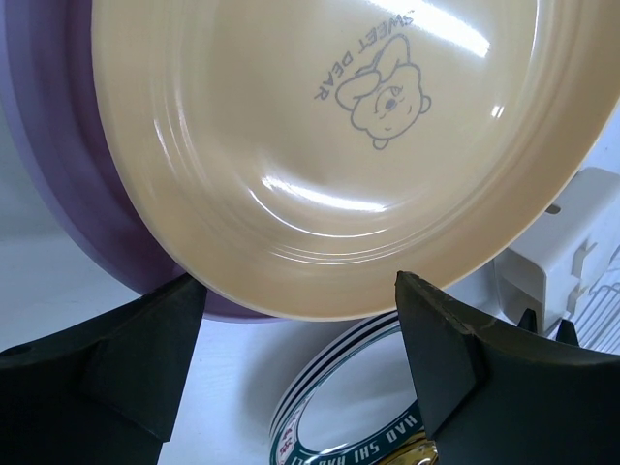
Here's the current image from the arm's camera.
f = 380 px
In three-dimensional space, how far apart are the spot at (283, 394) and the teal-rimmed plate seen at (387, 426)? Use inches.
5.0 in

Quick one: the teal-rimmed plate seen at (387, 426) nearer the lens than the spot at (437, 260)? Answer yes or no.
no

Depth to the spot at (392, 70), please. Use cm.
14.5 cm

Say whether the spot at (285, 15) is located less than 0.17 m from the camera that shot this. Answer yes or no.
yes

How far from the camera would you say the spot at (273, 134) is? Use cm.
13.5 cm

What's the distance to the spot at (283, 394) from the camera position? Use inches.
10.3 in

